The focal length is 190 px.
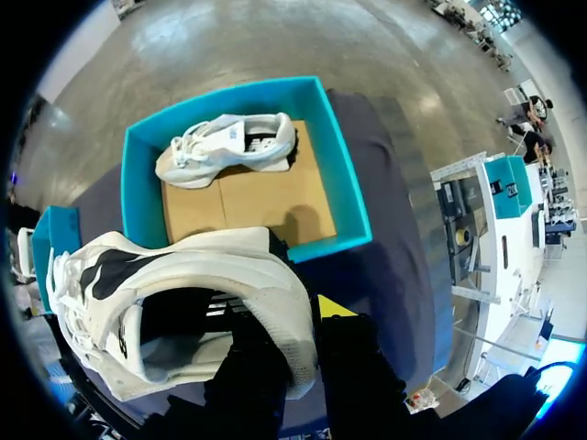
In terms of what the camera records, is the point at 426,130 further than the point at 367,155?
Yes

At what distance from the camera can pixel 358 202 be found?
26.5 centimetres

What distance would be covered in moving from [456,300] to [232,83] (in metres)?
2.793

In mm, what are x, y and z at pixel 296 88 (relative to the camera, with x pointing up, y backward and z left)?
(245, -283, 17)

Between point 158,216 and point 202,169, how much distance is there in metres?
0.145

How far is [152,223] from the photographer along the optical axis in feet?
0.939

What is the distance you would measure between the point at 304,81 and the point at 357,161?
21.9 centimetres

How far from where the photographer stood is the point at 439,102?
155.4 centimetres

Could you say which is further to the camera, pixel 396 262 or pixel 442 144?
pixel 442 144

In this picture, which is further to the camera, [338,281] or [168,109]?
[338,281]

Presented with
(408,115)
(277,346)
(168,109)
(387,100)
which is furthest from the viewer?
(408,115)

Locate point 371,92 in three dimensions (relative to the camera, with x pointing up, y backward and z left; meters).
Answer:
(1.199, -1.366, -0.583)

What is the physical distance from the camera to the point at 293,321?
72mm

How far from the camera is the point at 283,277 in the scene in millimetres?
90

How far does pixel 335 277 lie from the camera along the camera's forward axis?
1.297 ft

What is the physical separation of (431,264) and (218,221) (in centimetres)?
53.9

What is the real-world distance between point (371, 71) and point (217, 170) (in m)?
1.959

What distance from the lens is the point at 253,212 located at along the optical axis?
0.372 metres

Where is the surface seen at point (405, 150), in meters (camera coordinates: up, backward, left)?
(0.203, -0.449, -0.272)

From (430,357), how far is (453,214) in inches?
31.89

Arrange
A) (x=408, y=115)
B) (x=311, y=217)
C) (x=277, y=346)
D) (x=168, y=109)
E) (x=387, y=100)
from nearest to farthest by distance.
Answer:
1. (x=277, y=346)
2. (x=168, y=109)
3. (x=311, y=217)
4. (x=387, y=100)
5. (x=408, y=115)

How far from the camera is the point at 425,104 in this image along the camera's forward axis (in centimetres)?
149.1

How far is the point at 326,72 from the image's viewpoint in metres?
1.301
